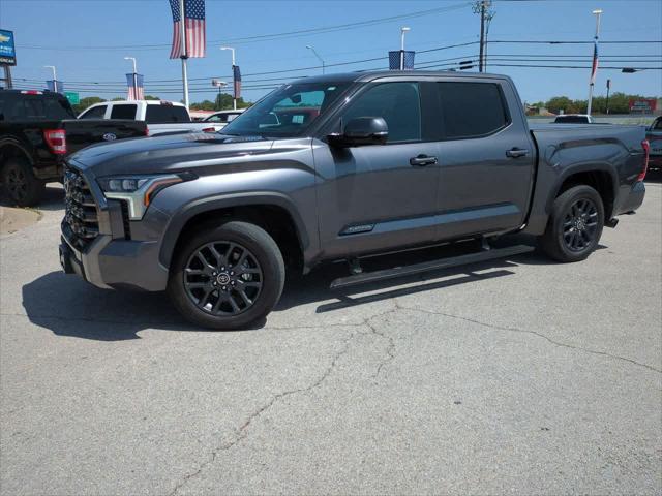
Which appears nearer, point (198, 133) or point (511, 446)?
point (511, 446)

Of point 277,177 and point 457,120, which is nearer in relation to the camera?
point 277,177

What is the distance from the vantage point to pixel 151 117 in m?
15.2

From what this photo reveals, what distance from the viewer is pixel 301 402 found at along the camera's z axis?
3.41 m

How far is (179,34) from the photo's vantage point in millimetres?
20469

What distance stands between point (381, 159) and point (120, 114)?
11989 mm

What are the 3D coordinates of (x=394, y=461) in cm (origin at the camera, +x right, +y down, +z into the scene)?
(31, 105, 284)

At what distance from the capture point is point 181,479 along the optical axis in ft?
8.88

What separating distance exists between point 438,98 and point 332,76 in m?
0.99

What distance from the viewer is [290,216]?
4543 mm

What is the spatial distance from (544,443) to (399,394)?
86 cm

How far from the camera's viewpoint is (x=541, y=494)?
2.62 meters

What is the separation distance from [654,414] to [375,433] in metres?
1.66

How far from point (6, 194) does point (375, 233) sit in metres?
8.49

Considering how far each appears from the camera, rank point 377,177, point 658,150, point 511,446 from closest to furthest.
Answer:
point 511,446, point 377,177, point 658,150

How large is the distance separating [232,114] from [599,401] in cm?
1913

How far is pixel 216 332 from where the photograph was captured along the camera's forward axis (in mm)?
4449

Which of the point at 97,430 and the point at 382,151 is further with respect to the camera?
the point at 382,151

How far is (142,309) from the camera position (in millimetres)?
4957

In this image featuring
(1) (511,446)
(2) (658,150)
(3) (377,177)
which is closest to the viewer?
(1) (511,446)

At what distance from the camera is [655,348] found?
14.0 feet

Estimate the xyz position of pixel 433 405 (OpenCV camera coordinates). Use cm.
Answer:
(60, 92, 338)

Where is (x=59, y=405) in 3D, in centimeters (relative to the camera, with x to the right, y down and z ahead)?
(-159, 93, 338)
